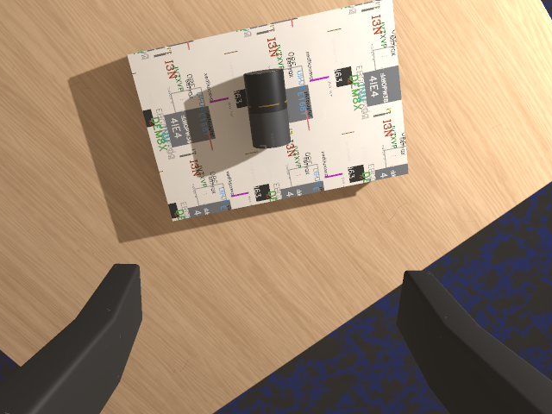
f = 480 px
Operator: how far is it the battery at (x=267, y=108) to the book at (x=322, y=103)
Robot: Around 2.4 inches.
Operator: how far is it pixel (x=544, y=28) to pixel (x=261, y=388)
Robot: Around 57.5 inches.
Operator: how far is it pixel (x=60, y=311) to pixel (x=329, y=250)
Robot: Around 11.6 inches.
